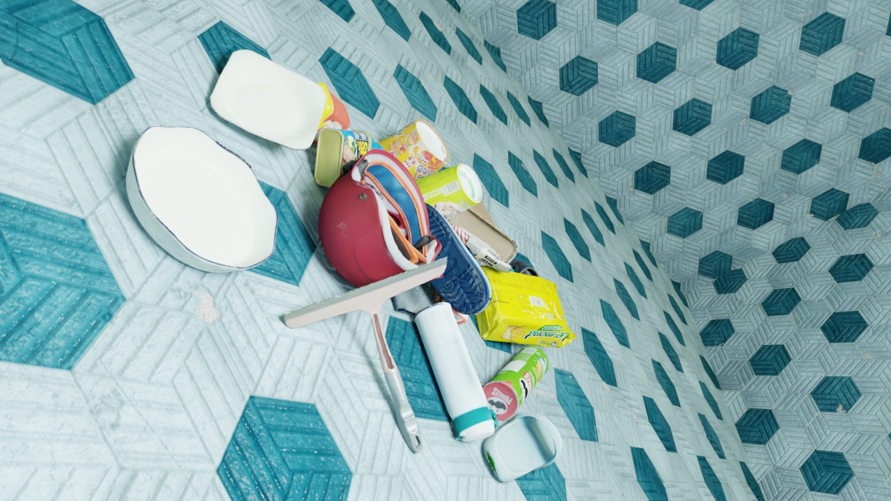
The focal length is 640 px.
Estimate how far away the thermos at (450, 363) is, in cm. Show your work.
Edge pixels: (433, 304), (481, 440)
Actual span parallel to the image plane ≈ 23.3 cm
Apparent span = √((481 − 433)² + (440 − 304)²) = 144 px
Depth = focal length × actual span ÷ apparent span = 640 × 23.3 ÷ 144 = 103.6 cm
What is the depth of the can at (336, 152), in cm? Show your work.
Edge pixels: (316, 147), (378, 147)
Actual span parallel to the image plane ≈ 10.7 cm
Apparent span = 378 − 316 = 62 px
Depth = focal length × actual span ÷ apparent span = 640 × 10.7 ÷ 62 = 110.5 cm
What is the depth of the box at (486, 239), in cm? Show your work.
Edge pixels: (462, 212), (510, 269)
Actual span parallel to the image plane ≈ 14.8 cm
Apparent span = √((510 − 462)² + (269 − 212)²) = 75 px
Depth = focal length × actual span ÷ apparent span = 640 × 14.8 ÷ 75 = 126.3 cm
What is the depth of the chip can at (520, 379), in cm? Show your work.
Edge pixels: (490, 408), (545, 354)
Actual span parallel to the image plane ≈ 14.6 cm
Apparent span = √((545 − 490)² + (408 − 354)²) = 77 px
Depth = focal length × actual span ÷ apparent span = 640 × 14.6 ÷ 77 = 121.4 cm
